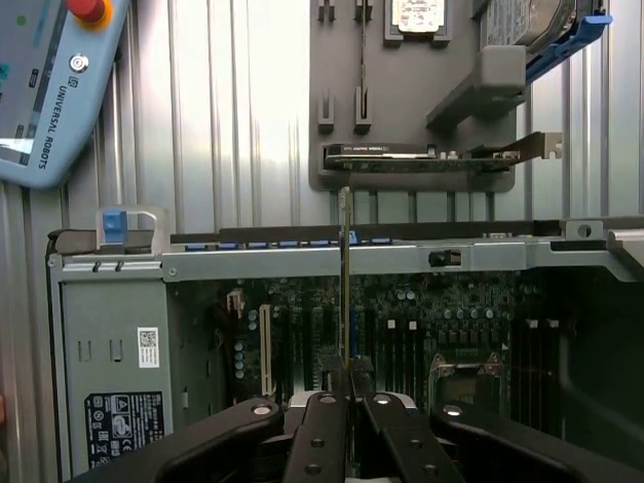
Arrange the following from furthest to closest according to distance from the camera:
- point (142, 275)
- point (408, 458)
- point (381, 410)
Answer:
point (142, 275) → point (381, 410) → point (408, 458)

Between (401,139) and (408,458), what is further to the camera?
(401,139)

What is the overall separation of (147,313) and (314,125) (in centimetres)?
24.6

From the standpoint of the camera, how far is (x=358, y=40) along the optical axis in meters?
0.402

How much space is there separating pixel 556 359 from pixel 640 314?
0.119 m

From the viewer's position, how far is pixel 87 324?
25.0 centimetres

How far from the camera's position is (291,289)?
0.398 m

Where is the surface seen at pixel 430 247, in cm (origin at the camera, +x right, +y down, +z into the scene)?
(6.6, 0.3, 24.7)

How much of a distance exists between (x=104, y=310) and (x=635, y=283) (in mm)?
373

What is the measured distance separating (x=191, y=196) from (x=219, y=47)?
0.503 feet

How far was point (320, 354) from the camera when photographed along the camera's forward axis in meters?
0.398

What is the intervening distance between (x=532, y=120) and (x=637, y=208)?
0.142 meters

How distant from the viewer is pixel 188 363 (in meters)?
0.291

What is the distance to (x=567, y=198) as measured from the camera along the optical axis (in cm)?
41.6

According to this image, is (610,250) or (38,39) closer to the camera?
(610,250)

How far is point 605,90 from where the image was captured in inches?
16.33

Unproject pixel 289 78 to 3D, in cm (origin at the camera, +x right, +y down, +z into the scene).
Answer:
(-3.3, -16.4, 40.9)

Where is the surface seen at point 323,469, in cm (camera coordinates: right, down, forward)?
(0.0, 4.2, 7.4)

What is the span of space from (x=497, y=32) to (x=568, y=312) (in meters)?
0.267

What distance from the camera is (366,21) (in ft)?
1.316

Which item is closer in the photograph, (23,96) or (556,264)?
(556,264)

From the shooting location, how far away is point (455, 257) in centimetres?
24.7

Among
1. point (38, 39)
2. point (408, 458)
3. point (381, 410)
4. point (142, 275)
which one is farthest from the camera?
point (38, 39)
